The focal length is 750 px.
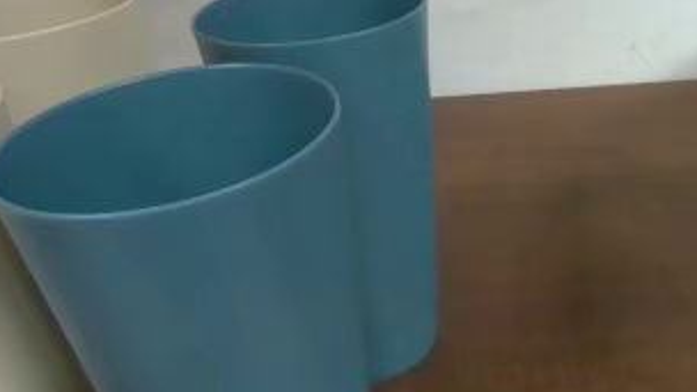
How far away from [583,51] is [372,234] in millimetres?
378

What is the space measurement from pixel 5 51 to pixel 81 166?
113 mm

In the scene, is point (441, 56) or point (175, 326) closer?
point (175, 326)

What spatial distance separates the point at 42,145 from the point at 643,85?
488 mm

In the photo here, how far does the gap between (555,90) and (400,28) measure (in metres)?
0.366

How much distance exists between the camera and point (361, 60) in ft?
0.902

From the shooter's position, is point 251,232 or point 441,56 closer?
point 251,232

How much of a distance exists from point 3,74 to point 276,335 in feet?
0.662

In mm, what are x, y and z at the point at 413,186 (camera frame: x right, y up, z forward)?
(28, 4, 311)

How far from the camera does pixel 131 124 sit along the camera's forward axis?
0.262 meters

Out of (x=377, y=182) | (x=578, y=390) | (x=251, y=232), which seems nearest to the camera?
(x=251, y=232)

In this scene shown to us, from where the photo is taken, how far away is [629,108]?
55.7cm

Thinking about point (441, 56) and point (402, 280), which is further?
point (441, 56)

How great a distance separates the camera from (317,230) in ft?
0.656

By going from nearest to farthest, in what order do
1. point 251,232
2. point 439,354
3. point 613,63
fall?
point 251,232 < point 439,354 < point 613,63

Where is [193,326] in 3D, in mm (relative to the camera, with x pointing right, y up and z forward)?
(-37, -32, 194)

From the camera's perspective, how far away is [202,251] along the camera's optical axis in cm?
18.4

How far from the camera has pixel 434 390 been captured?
0.337 meters

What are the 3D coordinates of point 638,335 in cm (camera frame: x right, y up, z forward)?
(13.9, -6.8, 34.1)

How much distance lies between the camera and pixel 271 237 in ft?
0.622

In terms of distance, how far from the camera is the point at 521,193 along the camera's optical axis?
0.471 m

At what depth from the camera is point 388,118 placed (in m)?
0.288

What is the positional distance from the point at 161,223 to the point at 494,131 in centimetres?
40.9
